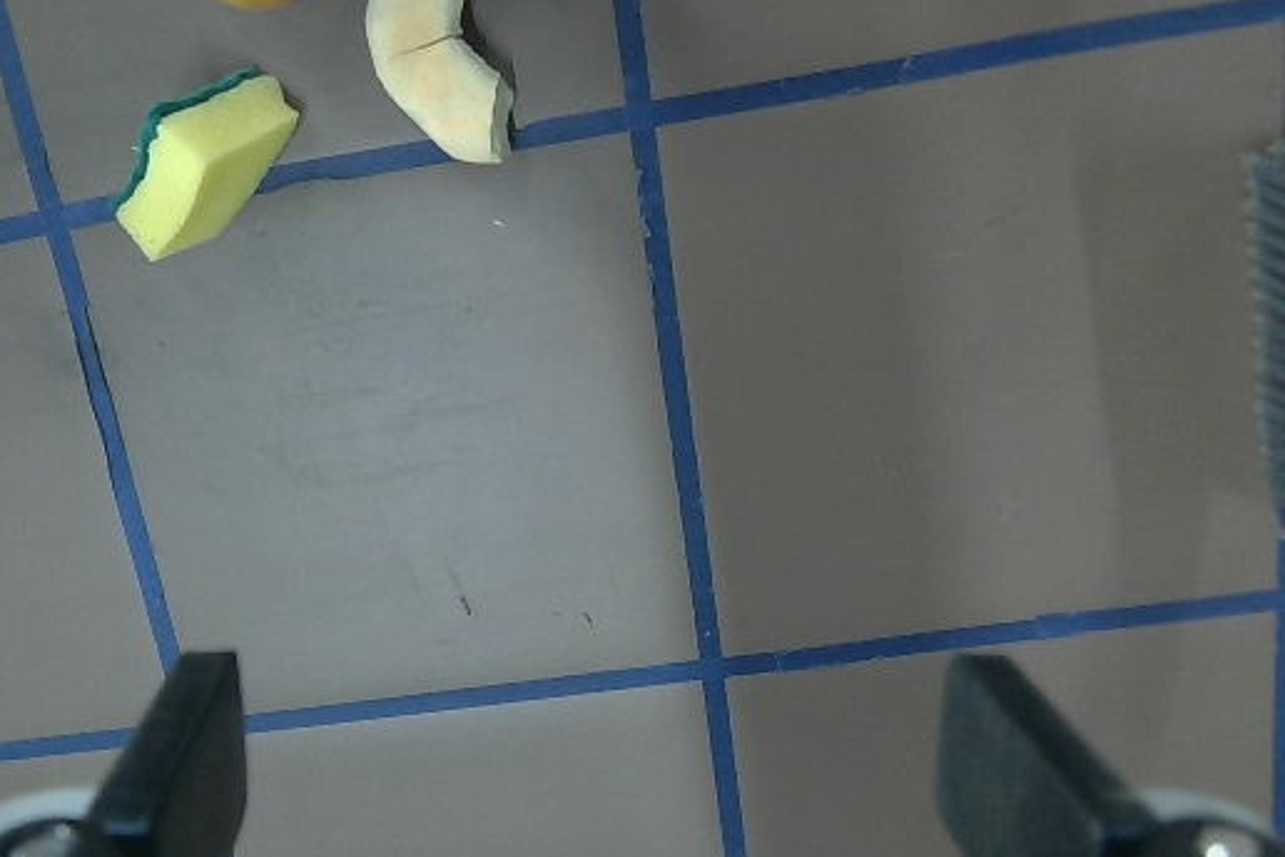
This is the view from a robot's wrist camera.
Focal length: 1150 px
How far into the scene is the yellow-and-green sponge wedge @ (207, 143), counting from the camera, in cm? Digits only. 40.6
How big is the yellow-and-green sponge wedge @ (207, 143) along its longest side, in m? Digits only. 0.080
